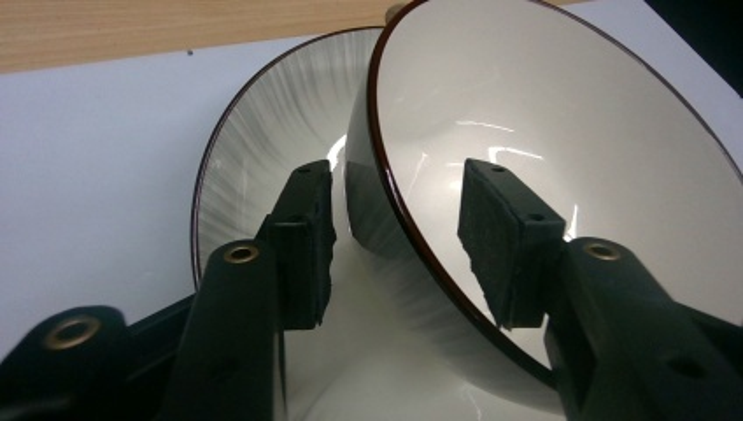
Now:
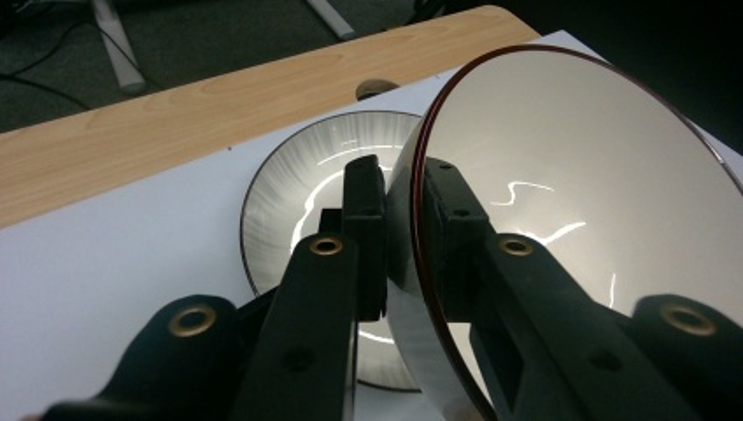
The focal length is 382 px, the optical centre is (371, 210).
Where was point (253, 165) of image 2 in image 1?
[228, 85]
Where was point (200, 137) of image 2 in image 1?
[144, 29]
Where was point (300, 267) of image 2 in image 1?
on the gripper
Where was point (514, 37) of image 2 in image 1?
out of view
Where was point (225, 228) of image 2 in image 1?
[166, 183]
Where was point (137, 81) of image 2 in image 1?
out of view
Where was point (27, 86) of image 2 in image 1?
out of view
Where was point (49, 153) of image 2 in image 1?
out of view
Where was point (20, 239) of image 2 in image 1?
out of view
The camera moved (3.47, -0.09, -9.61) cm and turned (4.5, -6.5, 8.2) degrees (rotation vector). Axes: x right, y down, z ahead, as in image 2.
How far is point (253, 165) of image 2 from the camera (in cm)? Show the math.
Match in image 1: (228, 85)
Lens distortion: small
Without the rotation = (228, 85) rotated by (-4.5, 6.5, -8.2) degrees = (265, 139)
Shift in y = 139 - 165 = -26 px
Pixels from centre = 139 - 210 = -71 px
Depth = (focal length * move down - pixels from centre * move ahead) / shift = (382 * (-0.09) - (-71) * (-9.61)) / (-26) = (-34.38 - 682.31) / (-26) = -716.69 / (-26) = 27.6 cm
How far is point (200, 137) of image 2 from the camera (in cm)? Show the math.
Match in image 1: (144, 29)
Lens distortion: small
Without the rotation = (144, 29) rotated by (-4.5, 6.5, -8.2) degrees = (186, 102)
Shift in y = 102 - 137 = -35 px
Pixels from centre = 102 - 210 = -108 px
Depth = (focal length * move down - pixels from centre * move ahead) / shift = (382 * (-0.09) - (-108) * (-9.61)) / (-35) = (-34.38 - 1037.88) / (-35) = -1072.26 / (-35) = 30.6 cm
